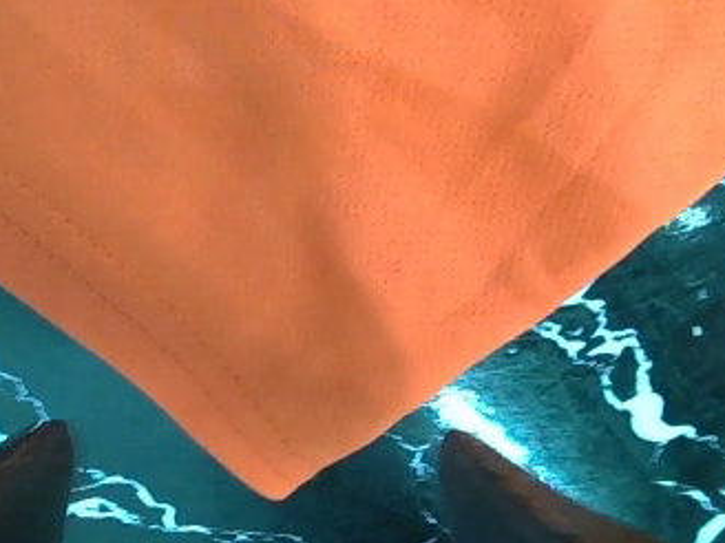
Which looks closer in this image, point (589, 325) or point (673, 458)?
point (589, 325)

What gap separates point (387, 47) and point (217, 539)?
120 mm

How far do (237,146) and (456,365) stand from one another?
60 mm

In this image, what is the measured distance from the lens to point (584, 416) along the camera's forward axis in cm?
20.1

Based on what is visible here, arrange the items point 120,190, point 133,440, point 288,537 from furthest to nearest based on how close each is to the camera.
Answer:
point 288,537 > point 133,440 > point 120,190

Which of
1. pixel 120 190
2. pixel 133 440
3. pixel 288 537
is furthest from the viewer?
pixel 288 537

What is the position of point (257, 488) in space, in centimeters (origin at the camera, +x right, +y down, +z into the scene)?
(-2.2, 4.6, 17.7)

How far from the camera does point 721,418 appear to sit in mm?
211

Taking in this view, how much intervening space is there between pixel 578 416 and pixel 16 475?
0.432 ft

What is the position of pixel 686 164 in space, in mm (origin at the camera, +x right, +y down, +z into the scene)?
(54, -18, 154)

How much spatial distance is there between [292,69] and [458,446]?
66mm

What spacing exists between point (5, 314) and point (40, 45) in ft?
0.17

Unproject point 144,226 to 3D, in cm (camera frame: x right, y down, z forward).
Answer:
(-3.8, -0.8, 14.8)

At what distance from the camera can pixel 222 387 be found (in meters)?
0.17

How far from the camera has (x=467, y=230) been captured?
158mm

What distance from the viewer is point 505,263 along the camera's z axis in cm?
16.1

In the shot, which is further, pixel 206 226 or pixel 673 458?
pixel 673 458

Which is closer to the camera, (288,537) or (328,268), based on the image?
(328,268)

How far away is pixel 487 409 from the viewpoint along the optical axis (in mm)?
194

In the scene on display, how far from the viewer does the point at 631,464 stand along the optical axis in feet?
0.70

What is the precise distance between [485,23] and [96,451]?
0.373 ft

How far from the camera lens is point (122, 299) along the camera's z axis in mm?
154

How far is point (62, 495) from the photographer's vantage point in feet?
0.44
